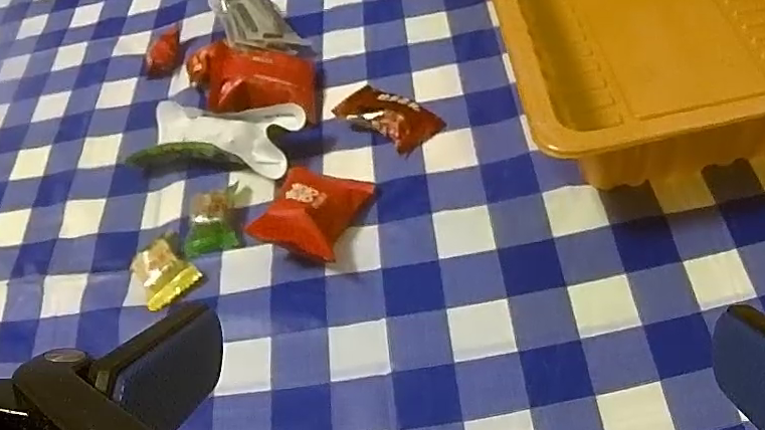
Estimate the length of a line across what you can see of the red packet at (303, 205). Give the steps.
True size ≈ 3.9 cm
Edges: (280, 190), (345, 231)
Size in the image = √((345 − 280)² + (231 − 190)²) = 77 px
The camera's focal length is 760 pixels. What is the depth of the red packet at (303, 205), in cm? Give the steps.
Distance from the camera = focal length × true size ÷ size in the image = 760 × 3.9 ÷ 77 = 38.5 cm
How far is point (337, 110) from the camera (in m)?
0.422
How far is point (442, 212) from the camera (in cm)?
37.7
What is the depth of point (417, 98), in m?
0.439
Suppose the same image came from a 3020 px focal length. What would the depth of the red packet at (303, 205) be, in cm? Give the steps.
Distance from the camera = focal length × true size ÷ size in the image = 3020 × 3.9 ÷ 77 = 153.0 cm
